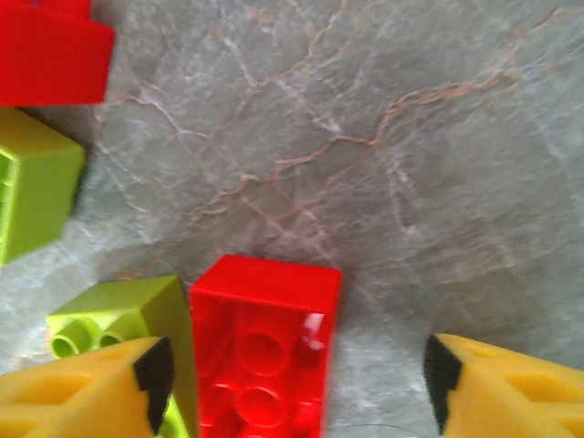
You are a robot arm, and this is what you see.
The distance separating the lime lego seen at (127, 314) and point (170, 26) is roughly 7.1 centimeters.
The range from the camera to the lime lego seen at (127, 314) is 9.0 centimeters.
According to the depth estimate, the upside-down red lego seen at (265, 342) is 8.6 centimeters from the camera.
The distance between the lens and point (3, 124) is 8.5 centimeters.
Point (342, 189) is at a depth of 8.7 centimeters.
